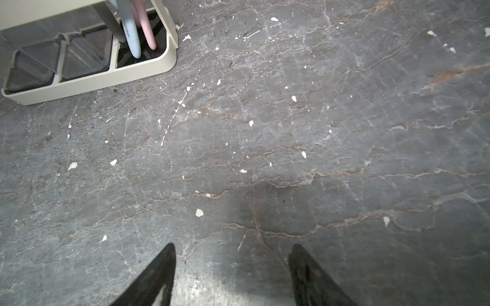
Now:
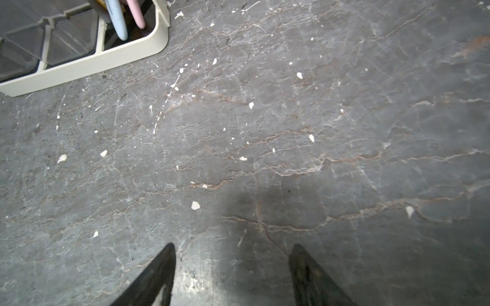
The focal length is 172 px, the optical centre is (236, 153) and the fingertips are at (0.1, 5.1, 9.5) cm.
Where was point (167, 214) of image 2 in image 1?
[173, 220]
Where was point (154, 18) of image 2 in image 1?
[165, 41]
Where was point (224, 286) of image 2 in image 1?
[224, 287]
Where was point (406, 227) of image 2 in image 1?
[383, 234]
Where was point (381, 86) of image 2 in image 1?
[364, 111]
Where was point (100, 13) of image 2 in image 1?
[114, 32]
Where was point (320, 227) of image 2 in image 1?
[310, 233]
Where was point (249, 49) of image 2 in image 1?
[250, 72]
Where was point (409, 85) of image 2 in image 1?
[387, 112]
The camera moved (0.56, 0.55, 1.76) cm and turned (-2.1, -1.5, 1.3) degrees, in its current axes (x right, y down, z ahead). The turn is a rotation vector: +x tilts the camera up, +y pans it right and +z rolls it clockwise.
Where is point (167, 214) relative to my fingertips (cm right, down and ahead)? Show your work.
In image 1: (173, 220)
Lens distortion: small
With the camera's turn undone = (173, 220) rotated by (2.1, 1.5, -1.3) degrees = (180, 214)
Shift in x = 180 - 167 = 13 px
Pixels from centre = 180 - 236 = -56 px
Depth = (focal length * move right - pixels from centre * move ahead) / shift = (172 * 0.56 - (-56) * 1.76) / 13 = (96.32 - (-98.56)) / 13 = 194.88 / 13 = 15.0 cm
Right of the camera ≈ -5.9 cm
Down from the camera ≈ 5.0 cm
From the fingertips = (right, down, depth) - fingertips = (-5.9, 5.0, 15.0) - (0.1, 5.1, 9.5) = (-6.0, -0.1, 5.5) cm
Is that point where the fingertips would close? no
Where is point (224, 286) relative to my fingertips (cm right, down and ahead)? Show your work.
In image 1: (224, 287)
Lens distortion: small
With the camera's turn undone = (224, 287) rotated by (2.1, 1.5, -1.3) degrees = (232, 277)
Shift in y = 277 - 286 = -9 px, too small to triangulate
Depth ≈ 12.9 cm
Right of the camera ≈ -0.9 cm
Down from the camera ≈ 9.3 cm
From the fingertips = (right, down, depth) - fingertips = (-0.9, 9.3, 12.9) - (0.1, 5.1, 9.5) = (-1.0, 4.2, 3.4) cm
Is that point where the fingertips would close? no
